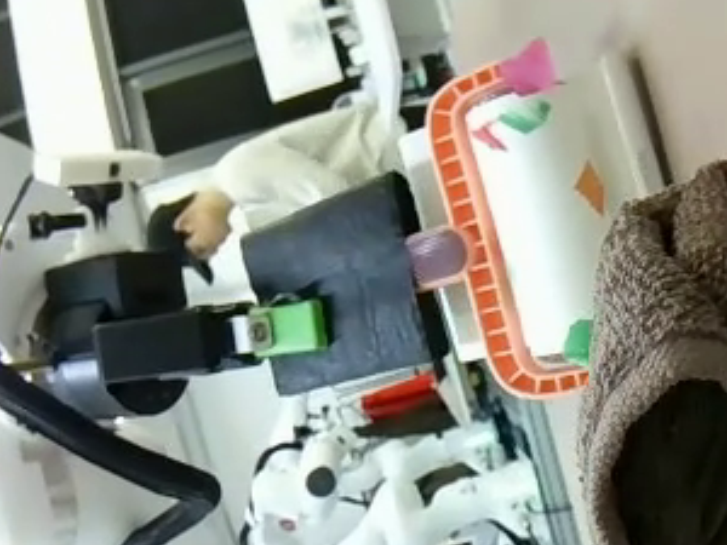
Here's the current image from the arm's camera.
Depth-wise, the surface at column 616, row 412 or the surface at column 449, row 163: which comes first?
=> The surface at column 616, row 412
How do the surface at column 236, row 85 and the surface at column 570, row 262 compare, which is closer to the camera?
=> The surface at column 570, row 262
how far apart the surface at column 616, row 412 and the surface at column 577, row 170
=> About 21.6 centimetres
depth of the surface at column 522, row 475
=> About 208.9 centimetres
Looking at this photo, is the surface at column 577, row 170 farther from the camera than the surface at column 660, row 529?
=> Yes
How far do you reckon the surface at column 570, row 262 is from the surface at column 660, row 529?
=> About 20.4 centimetres
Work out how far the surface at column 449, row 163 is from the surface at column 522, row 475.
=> About 186.4 centimetres
